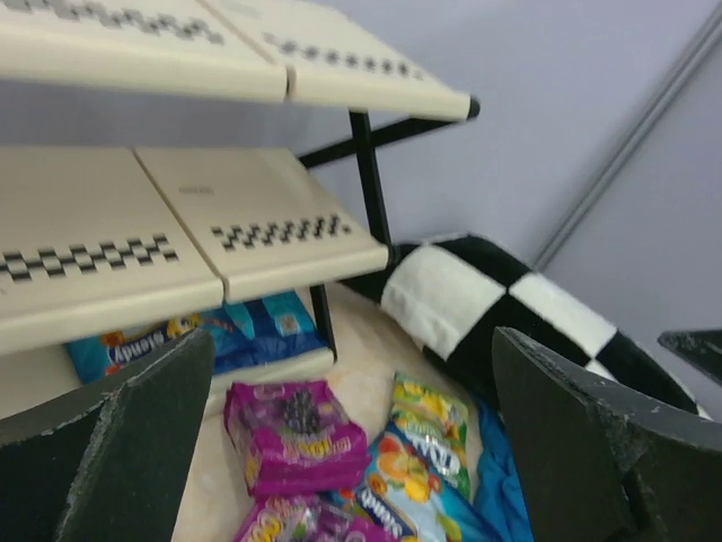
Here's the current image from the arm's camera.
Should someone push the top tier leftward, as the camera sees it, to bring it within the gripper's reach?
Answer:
no
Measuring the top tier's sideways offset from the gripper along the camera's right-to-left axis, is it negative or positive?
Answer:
positive
